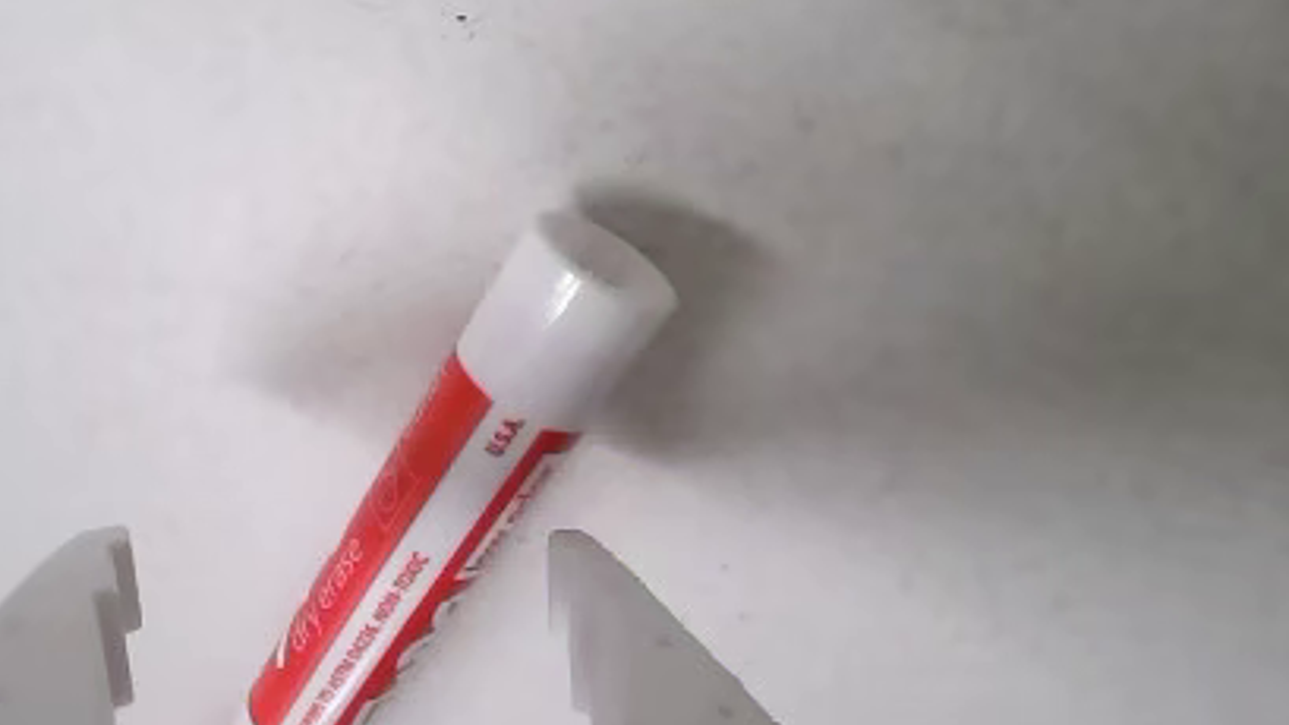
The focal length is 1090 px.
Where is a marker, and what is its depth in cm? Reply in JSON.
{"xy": [572, 307], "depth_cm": 12.3}
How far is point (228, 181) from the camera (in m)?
0.144
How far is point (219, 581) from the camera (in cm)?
17.6
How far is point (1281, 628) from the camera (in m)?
0.154
